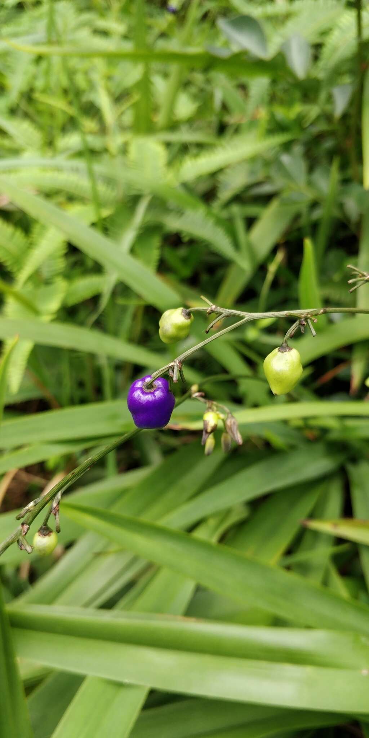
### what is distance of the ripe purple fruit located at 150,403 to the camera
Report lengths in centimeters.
13.8 cm, roughly.

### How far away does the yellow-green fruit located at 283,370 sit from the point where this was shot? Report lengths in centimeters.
That's 13.6 cm.

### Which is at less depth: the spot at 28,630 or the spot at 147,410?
Should be the spot at 147,410.

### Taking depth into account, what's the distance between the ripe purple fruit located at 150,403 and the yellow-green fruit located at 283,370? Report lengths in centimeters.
approx 2.9 cm

